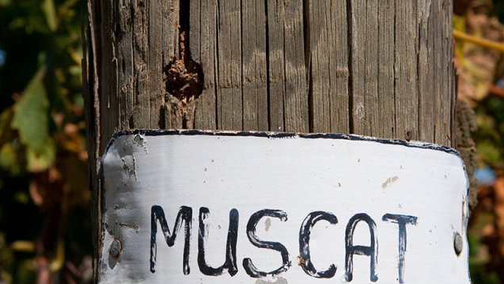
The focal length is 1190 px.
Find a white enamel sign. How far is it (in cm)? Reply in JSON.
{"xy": [283, 246], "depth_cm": 43.7}
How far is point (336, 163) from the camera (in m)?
0.440
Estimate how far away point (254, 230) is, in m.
0.437
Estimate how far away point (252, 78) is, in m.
0.443
